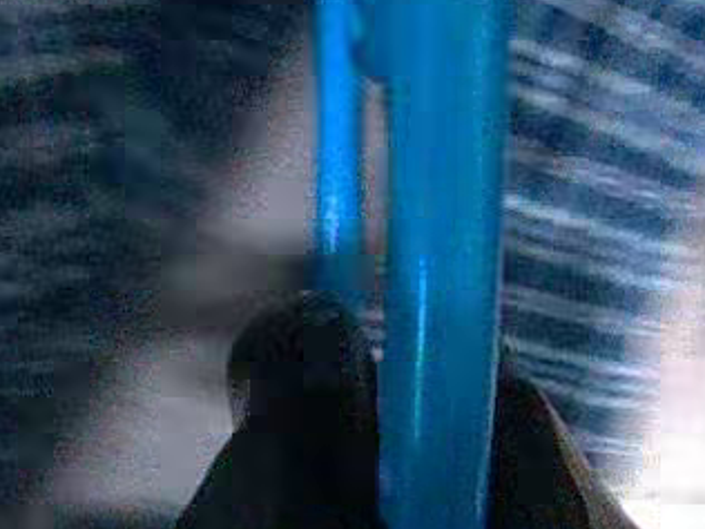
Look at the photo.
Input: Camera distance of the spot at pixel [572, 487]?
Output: Around 2.7 in.
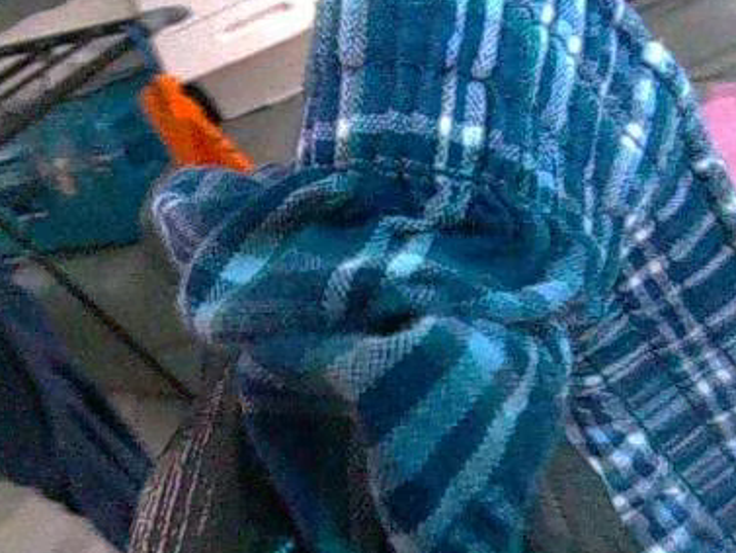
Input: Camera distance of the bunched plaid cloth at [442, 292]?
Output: Around 2.6 in.
